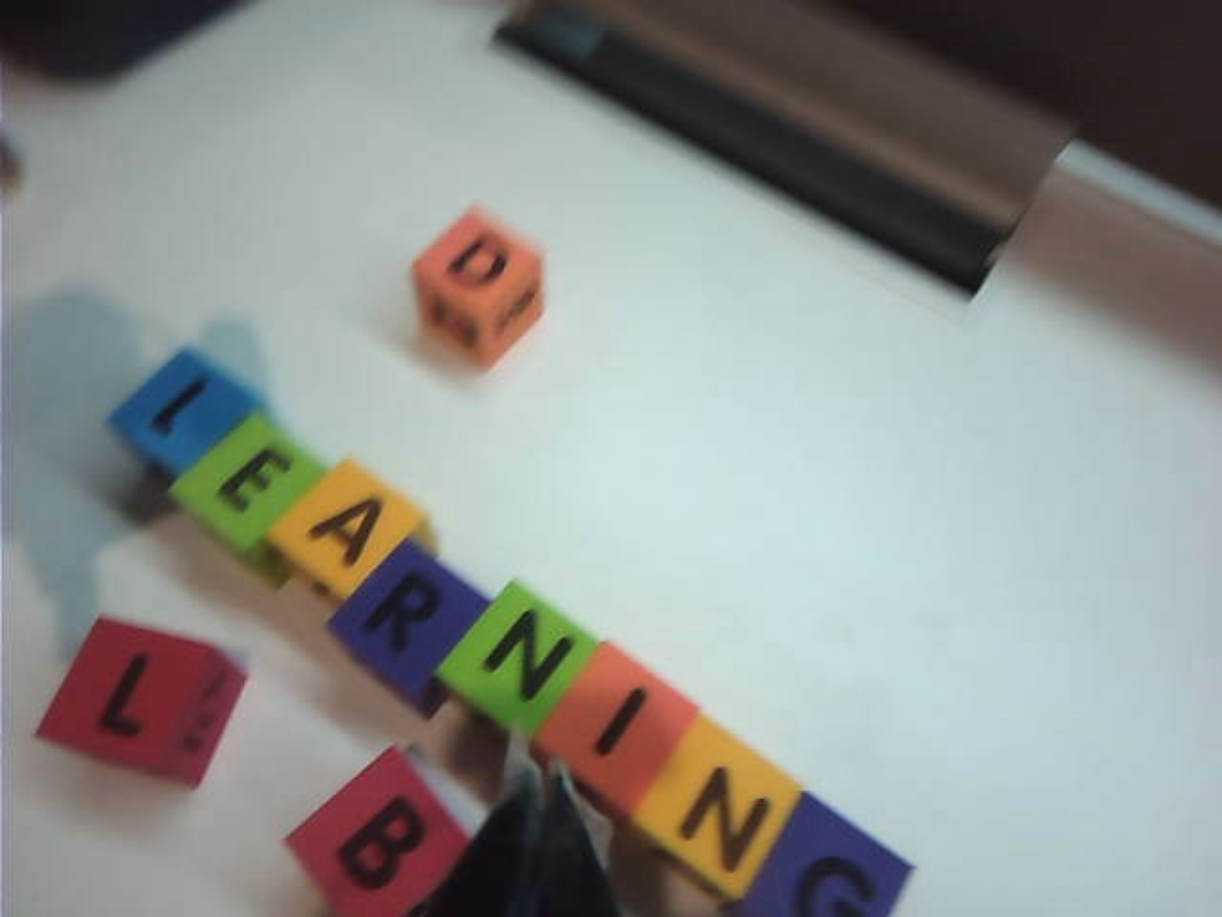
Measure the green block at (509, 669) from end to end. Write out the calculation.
Physical size ≈ 5.2 cm
Edge pixels: (479, 710), (555, 609)
Size in the image = sqrt((555 - 479)^2 + (710 - 609)^2) = 126 px
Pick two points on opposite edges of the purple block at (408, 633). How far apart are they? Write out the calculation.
Physical size ≈ 5.0 cm
Edge pixels: (377, 671), (457, 577)
Size in the image = sqrt((457 - 377)^2 + (671 - 577)^2) = 123 px
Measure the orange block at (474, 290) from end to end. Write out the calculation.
Physical size ≈ 7.6 cm
Edge pixels: (430, 334), (524, 241)
Size in the image = sqrt((524 - 430)^2 + (334 - 241)^2) = 132 px
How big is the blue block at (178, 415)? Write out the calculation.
Physical size ≈ 5.2 cm
Edge pixels: (138, 453), (224, 375)
Size in the image = sqrt((224 - 138)^2 + (453 - 375)^2) = 116 px
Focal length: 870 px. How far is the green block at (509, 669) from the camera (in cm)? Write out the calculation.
Distance = focal length * physical size / size in the image = 870 * 5.2 / 126 = 35.9 cm
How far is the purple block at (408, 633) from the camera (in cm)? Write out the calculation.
Distance = focal length * physical size / size in the image = 870 * 5.0 / 123 = 35.4 cm
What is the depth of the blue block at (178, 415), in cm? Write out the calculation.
Distance = focal length * physical size / size in the image = 870 * 5.2 / 116 = 39.0 cm
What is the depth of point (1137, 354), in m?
0.522
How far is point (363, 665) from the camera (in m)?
0.385
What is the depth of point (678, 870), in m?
0.371
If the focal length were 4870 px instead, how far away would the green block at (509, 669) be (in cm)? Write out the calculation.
Distance = focal length * physical size / size in the image = 4870 * 5.2 / 126 = 201.0 cm
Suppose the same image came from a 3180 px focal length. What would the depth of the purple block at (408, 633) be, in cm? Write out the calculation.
Distance = focal length * physical size / size in the image = 3180 * 5.0 / 123 = 129.3 cm
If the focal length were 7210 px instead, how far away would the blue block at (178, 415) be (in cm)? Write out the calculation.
Distance = focal length * physical size / size in the image = 7210 * 5.2 / 116 = 323.2 cm
